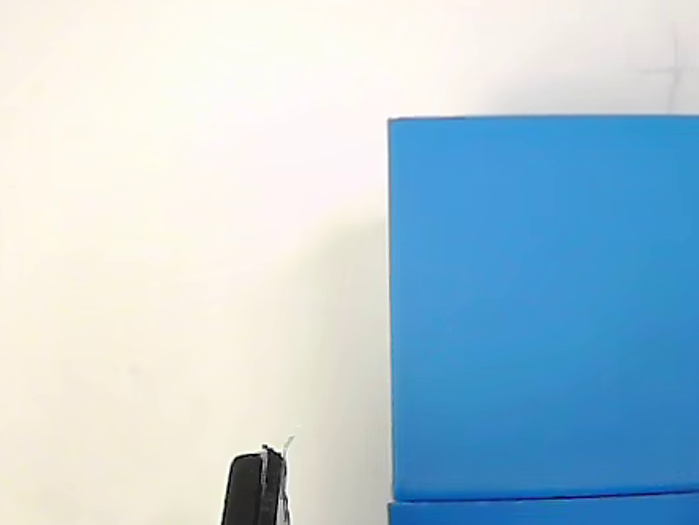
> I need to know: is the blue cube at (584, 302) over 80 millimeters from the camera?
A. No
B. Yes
B
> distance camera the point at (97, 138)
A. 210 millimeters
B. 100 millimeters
A
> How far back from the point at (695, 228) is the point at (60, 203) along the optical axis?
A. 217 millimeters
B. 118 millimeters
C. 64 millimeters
C
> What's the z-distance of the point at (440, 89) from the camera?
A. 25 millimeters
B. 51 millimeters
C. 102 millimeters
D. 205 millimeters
D
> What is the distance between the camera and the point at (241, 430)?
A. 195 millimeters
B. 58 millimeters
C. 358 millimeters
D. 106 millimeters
A
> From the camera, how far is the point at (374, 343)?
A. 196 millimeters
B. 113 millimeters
A
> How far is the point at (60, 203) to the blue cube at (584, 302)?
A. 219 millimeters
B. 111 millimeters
B
